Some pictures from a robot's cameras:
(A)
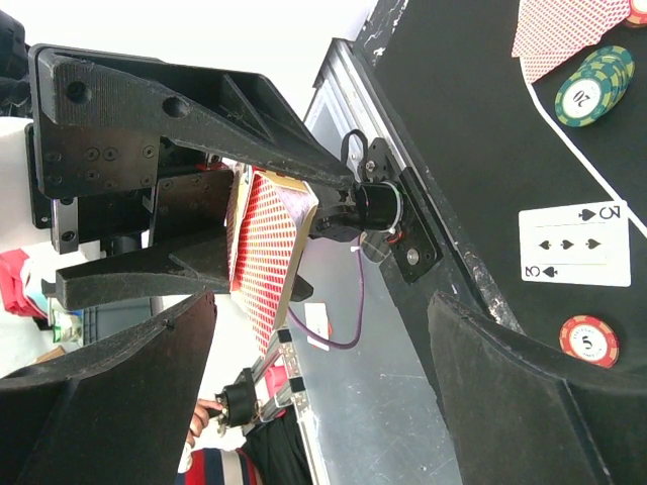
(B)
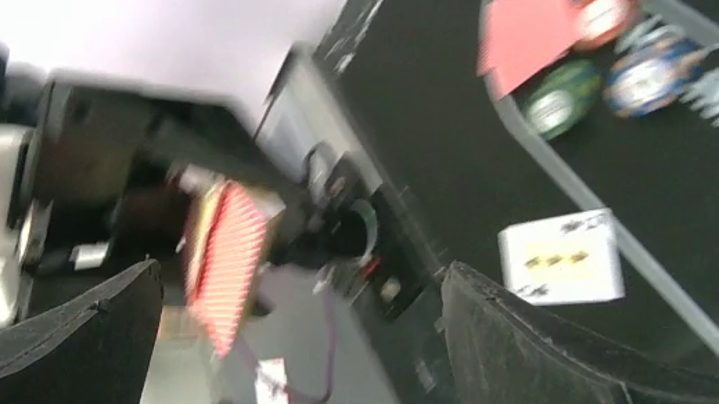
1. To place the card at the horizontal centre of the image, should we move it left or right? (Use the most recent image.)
left
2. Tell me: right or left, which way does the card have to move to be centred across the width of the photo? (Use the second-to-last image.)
left
